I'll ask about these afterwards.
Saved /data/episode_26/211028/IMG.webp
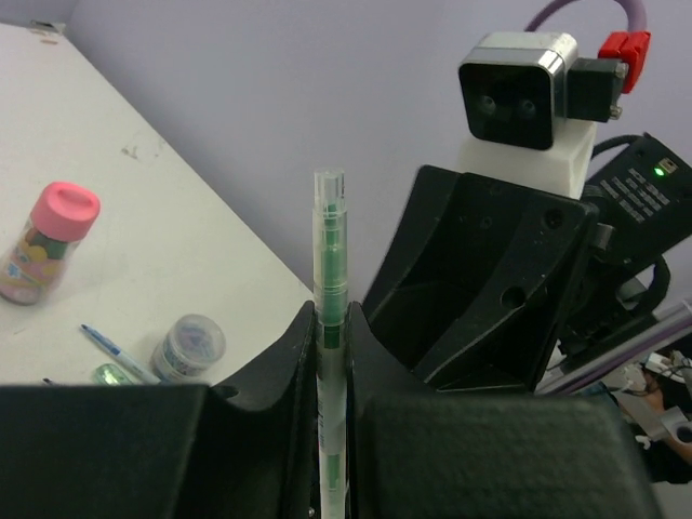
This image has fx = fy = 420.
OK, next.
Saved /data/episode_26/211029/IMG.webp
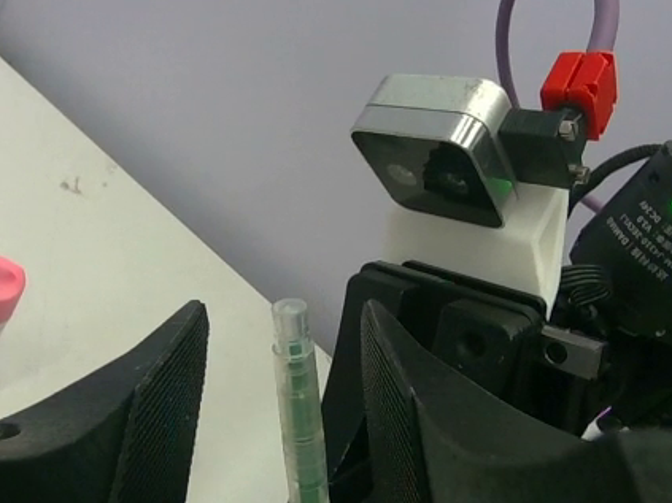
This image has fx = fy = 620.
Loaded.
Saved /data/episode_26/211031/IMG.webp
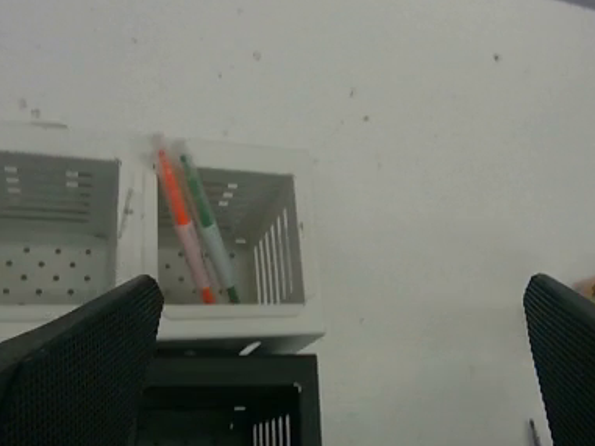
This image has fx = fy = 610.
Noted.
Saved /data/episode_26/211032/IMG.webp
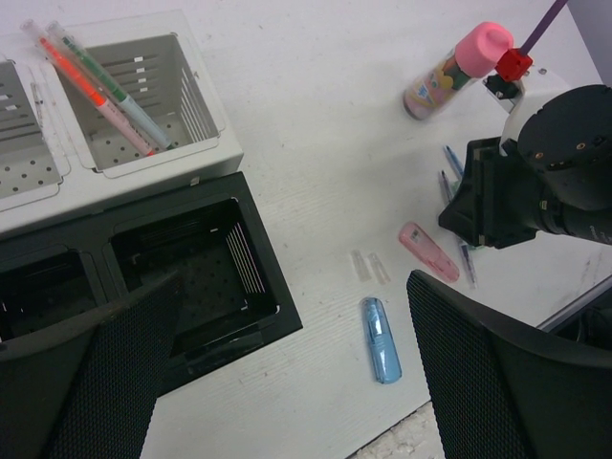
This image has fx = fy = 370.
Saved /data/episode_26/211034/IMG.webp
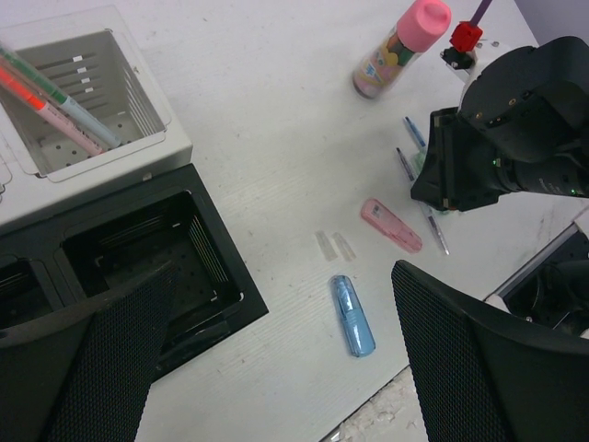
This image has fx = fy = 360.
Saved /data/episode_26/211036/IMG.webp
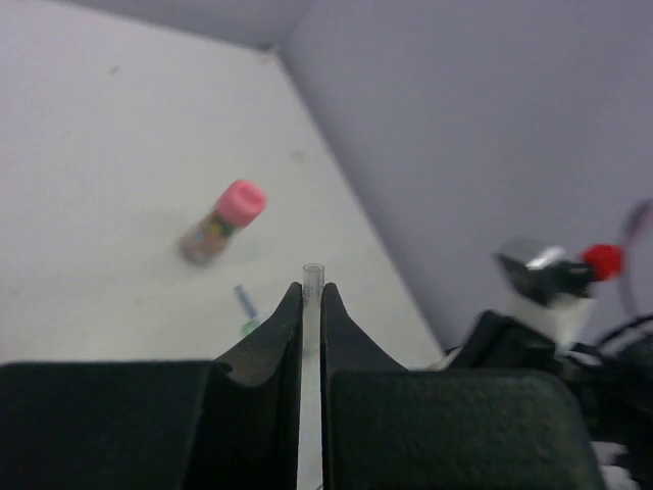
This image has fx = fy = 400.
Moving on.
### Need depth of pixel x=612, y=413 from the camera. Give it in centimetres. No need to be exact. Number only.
30

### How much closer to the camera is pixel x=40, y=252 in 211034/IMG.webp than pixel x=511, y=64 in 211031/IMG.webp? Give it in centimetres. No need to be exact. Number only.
44

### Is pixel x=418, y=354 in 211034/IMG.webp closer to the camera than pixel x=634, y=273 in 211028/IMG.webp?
Yes.

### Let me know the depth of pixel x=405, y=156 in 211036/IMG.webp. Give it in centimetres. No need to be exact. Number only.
74

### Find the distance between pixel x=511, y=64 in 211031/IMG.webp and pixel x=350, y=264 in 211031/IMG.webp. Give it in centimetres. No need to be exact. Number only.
31

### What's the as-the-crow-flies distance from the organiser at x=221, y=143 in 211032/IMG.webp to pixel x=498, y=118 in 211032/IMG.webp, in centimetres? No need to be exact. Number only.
42

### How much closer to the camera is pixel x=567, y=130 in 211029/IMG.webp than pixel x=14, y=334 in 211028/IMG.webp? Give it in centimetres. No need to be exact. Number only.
21

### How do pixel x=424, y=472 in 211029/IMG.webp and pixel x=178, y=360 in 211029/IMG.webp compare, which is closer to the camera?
pixel x=424, y=472 in 211029/IMG.webp

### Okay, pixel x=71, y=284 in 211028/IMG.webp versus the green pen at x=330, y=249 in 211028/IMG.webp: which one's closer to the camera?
green pen at x=330, y=249 in 211028/IMG.webp

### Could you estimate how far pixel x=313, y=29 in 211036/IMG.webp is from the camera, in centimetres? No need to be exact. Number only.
80

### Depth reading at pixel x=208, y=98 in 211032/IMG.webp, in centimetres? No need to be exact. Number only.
24

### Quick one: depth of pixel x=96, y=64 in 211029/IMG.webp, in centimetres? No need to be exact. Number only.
81

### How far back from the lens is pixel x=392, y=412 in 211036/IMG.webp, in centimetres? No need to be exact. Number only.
3

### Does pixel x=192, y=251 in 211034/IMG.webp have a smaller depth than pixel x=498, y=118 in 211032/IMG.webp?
Yes.

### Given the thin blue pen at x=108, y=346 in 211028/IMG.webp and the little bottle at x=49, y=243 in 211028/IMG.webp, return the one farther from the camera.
thin blue pen

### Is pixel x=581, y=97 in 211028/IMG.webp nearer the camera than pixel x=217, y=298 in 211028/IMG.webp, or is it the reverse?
pixel x=581, y=97 in 211028/IMG.webp

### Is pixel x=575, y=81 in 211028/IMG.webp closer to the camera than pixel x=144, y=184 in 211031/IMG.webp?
Yes.

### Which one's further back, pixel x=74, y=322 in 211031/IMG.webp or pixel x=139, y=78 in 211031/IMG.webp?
pixel x=139, y=78 in 211031/IMG.webp

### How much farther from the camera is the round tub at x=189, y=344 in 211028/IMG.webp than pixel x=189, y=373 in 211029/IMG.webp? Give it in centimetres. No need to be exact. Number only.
31

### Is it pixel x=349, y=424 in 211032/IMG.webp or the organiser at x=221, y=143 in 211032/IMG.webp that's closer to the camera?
organiser at x=221, y=143 in 211032/IMG.webp

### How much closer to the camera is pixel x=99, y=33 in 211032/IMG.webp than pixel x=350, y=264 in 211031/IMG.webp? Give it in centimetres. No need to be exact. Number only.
26

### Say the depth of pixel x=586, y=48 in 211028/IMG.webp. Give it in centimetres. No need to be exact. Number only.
55

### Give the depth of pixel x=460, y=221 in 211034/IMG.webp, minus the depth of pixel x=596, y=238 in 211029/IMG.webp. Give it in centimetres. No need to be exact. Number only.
23

